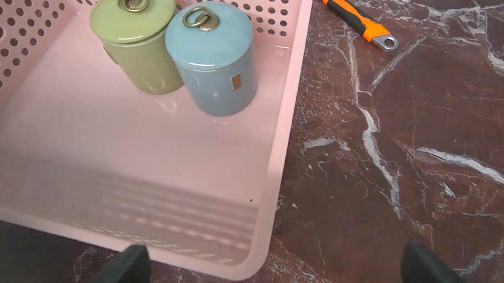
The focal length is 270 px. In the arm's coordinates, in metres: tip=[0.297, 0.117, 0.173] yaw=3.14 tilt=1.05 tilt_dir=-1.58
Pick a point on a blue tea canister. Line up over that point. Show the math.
Blue tea canister: at (210, 34)
Where the gripper would land: (272, 279)
Gap right in the picture ≈ -0.056 m
Gap up in the picture ≈ 0.167 m
Picture right, in the arm's axes = (cos(yaw), sin(yaw)) = (cos(3.14), sin(3.14)) = (-1.000, 0.002)
Picture up, in the arm's axes = (-sin(yaw), cos(yaw)) = (-0.002, -1.000)
Move = gap right × picture right + gap up × picture up = -0.056 × (-1.000, 0.002) + 0.167 × (-0.002, -1.000) = (0.056, -0.167) m
Target = tip + move = (0.297, 0.117) + (0.056, -0.167) = (0.353, -0.050) m
Distance to move = √(0.056² + (-0.167)²) = 0.176 m
Lined up to begin with (within 0.02 m)? 0.176 ≥ 0.02, so no
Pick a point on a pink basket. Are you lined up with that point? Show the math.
Pink basket: at (39, 144)
Where the gripper would land: (272, 279)
Gap right in the picture ≈ -0.251 m
Gap up in the picture ≈ 0.112 m
Picture right, in the arm's axes = (cos(yaw), sin(yaw)) = (cos(3.14), sin(3.14)) = (-1.000, 0.002)
Picture up, in the arm's axes = (-sin(yaw), cos(yaw)) = (-0.002, -1.000)
Move = gap right × picture right + gap up × picture up = -0.251 × (-1.000, 0.002) + 0.112 × (-0.002, -1.000) = (0.251, -0.113) m
Target = tip + move = (0.297, 0.117) + (0.251, -0.113) = (0.548, 0.004) m
Distance to move = √(0.251² + (-0.113)²) = 0.275 m
Lined up (within 0.02 m)? 0.275 ≥ 0.02, so no
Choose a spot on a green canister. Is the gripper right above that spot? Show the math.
Green canister: at (131, 16)
Where the gripper would land: (272, 279)
Gap right in the picture ≈ -0.131 m
Gap up in the picture ≈ 0.187 m
Picture right, in the arm's axes = (cos(yaw), sin(yaw)) = (cos(3.14), sin(3.14)) = (-1.000, 0.002)
Picture up, in the arm's axes = (-sin(yaw), cos(yaw)) = (-0.002, -1.000)
Move = gap right × picture right + gap up × picture up = -0.131 × (-1.000, 0.002) + 0.187 × (-0.002, -1.000) = (0.131, -0.187) m
Target = tip + move = (0.297, 0.117) + (0.131, -0.187) = (0.428, -0.070) m
Distance to move = √(0.131² + (-0.187)²) = 0.228 m
Lined up (within 0.02 m)? 0.228 ≥ 0.02, so no
